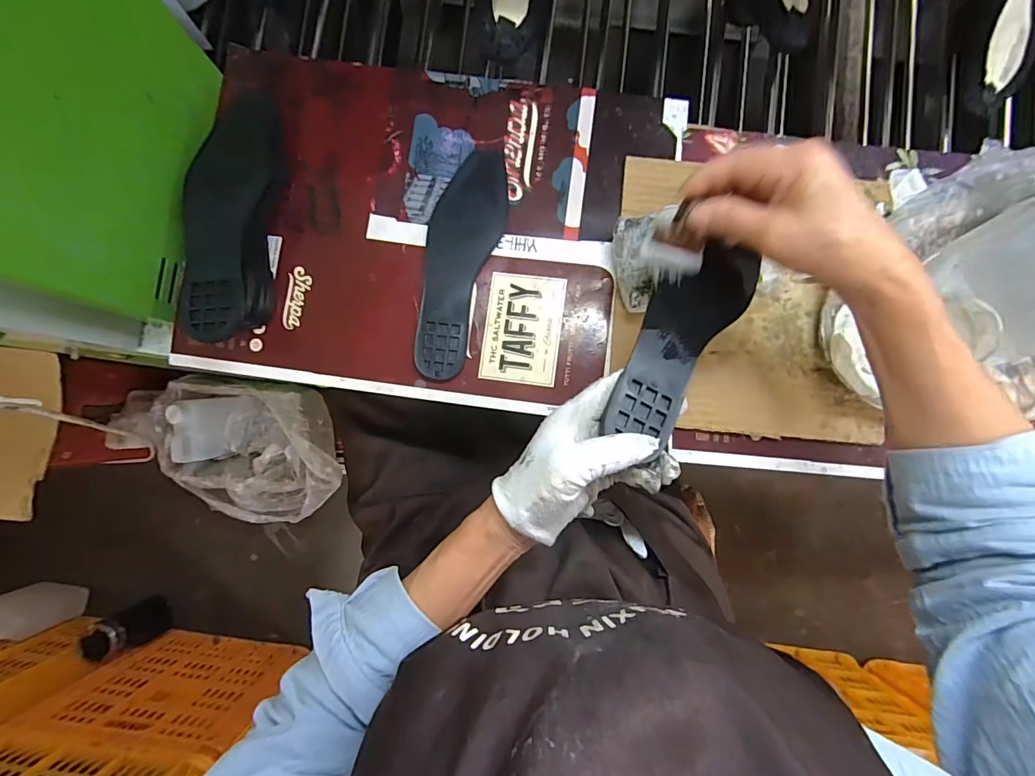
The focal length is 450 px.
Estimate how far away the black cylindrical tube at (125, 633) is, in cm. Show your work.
Edge pixels: (80, 651), (171, 609)
True size ≈ 24.1 cm
Apparent size = √((171 - 80)² + (651 - 609)²) = 100 px
Distance from the camera = focal length × true size / apparent size = 450 × 24.1 / 100 = 108.5 cm
